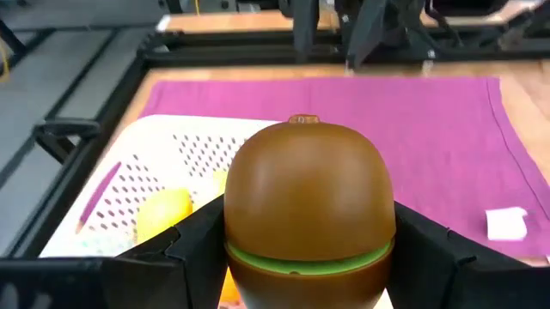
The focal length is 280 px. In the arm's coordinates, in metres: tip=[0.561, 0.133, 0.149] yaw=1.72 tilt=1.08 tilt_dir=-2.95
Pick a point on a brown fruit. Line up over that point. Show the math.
Brown fruit: at (306, 193)
Going straight down, the gripper lands at: (303, 205)
Offset right in the picture ≈ 0.000 m
Offset up in the picture ≈ -0.019 m (measured in the arm's xy plane; from this camera angle, the point appears above the landing spot)
Picture right, in the arm's axes = (cos(yaw), sin(yaw)) = (cos(1.72), sin(1.72)) = (-0.149, 0.989)
Picture up, in the arm's axes = (-sin(yaw), cos(yaw)) = (-0.989, -0.149)
Move = offset right × picture right + offset up × picture up = 0.000 × (-0.149, 0.989) + (-0.019) × (-0.989, -0.149) = (0.019, 0.003) m
New position = tip + move = (0.561, 0.133) + (0.019, 0.003) = (0.580, 0.136) m
Distance to move = √(0.019² + 0.003²) = 0.019 m
Lined up already (within 0.02 m)? 0.019 < 0.02, so yes
